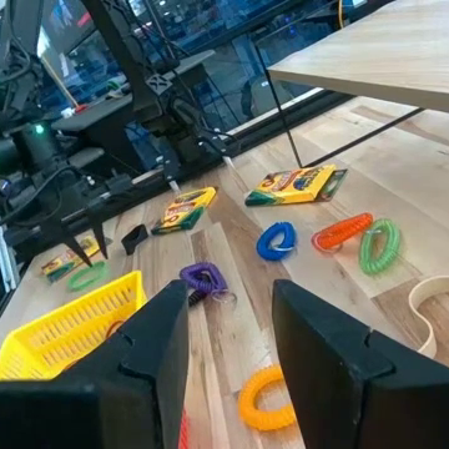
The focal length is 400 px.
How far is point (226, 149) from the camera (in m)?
0.74
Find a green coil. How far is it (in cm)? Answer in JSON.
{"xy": [374, 266], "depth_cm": 32.7}
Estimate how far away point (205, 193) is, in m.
0.62
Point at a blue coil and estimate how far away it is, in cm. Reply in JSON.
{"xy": [272, 253], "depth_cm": 40.6}
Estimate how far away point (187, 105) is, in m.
0.70
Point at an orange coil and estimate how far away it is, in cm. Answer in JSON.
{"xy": [347, 228], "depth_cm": 37.8}
